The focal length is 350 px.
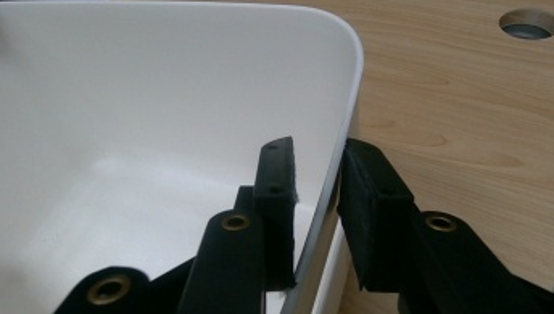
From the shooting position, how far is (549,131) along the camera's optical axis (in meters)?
0.250

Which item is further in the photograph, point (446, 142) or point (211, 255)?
point (446, 142)

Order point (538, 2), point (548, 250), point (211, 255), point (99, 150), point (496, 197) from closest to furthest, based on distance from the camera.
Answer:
point (211, 255), point (548, 250), point (496, 197), point (99, 150), point (538, 2)

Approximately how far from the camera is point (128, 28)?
19.9 cm

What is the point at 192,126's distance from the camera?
0.782 feet

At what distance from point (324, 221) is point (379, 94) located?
243 millimetres

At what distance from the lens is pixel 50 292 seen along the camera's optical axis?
0.229 meters

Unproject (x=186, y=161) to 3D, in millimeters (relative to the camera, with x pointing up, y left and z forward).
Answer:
(-4, 68, 265)

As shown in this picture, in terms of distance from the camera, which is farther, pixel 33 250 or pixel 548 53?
pixel 548 53

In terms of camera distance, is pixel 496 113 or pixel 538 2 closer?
pixel 496 113

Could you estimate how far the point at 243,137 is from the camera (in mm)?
227

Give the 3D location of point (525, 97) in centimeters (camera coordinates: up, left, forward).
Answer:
(4.7, -19.8, 27.2)

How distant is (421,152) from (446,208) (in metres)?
0.049

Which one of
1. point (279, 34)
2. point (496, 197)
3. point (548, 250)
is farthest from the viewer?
point (496, 197)

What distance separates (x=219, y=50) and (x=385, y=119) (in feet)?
0.519

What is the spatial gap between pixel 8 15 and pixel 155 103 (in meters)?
0.101

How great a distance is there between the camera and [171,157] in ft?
0.881

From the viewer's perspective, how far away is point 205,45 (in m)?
0.190

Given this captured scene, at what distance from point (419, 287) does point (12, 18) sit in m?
0.268

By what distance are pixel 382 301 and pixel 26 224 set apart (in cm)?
25.2

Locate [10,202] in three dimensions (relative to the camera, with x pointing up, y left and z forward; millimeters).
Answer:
(-32, 190, 251)

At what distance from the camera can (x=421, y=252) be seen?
6.6 cm

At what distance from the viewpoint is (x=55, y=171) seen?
0.899 ft
